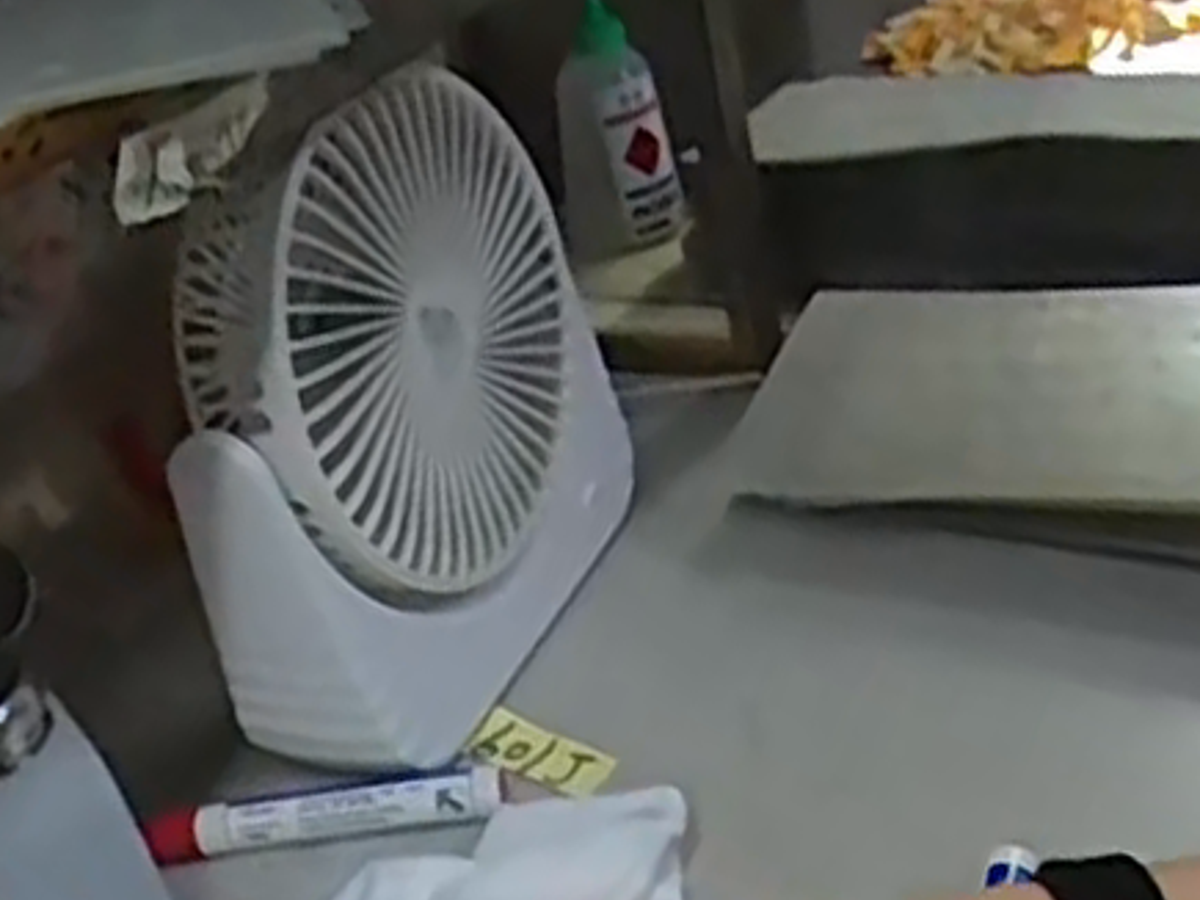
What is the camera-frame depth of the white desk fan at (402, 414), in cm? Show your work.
Opposite edges: (397, 69), (397, 773)
Physical span across the line of sight ≈ 23.1 cm
Apparent span = 773 - 69 = 704 px
Focal length ≈ 1720 px
Distance from the camera = focal length · physical span / apparent span = 1720 · 23.1 / 704 = 56.4 cm
